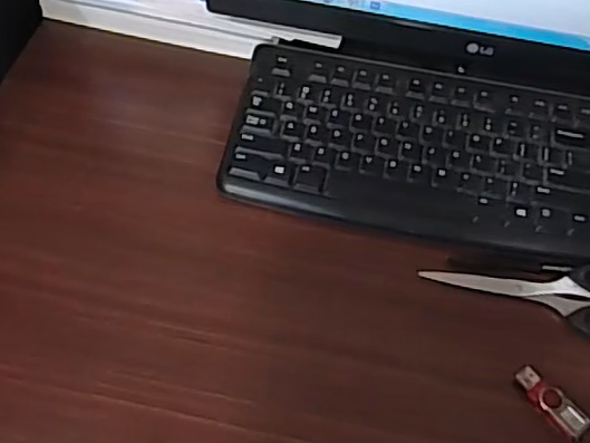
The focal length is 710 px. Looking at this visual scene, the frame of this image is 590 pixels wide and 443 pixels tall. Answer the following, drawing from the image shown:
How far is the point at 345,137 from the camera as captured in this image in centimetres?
57.7

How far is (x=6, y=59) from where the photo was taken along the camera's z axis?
2.241ft

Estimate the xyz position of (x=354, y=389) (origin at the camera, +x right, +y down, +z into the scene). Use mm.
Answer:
(40, 113, 484)

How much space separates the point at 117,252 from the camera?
533 millimetres

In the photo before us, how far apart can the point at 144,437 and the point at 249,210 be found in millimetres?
183

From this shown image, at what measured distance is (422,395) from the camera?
1.574ft

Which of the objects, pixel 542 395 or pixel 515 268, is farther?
pixel 515 268

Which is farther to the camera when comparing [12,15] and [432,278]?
[12,15]

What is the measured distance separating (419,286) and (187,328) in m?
0.17

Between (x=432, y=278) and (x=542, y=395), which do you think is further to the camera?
(x=432, y=278)

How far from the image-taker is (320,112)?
1.927ft

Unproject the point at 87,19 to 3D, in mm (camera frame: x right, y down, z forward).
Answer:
(-194, -189, 663)

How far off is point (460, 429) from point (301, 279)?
14.7 centimetres

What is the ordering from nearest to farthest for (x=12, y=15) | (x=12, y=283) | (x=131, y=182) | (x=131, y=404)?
(x=131, y=404), (x=12, y=283), (x=131, y=182), (x=12, y=15)

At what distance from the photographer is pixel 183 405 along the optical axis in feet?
1.54

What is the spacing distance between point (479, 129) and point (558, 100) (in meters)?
0.08

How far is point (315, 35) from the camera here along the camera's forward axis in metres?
0.61

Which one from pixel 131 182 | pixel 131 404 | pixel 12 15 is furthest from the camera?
pixel 12 15

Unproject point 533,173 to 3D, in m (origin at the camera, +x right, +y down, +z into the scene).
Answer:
(0.189, -0.038, 0.566)

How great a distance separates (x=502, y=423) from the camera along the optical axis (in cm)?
46.6

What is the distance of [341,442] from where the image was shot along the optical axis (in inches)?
18.46

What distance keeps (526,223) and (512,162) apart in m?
0.05

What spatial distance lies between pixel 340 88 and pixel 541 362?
0.877 feet
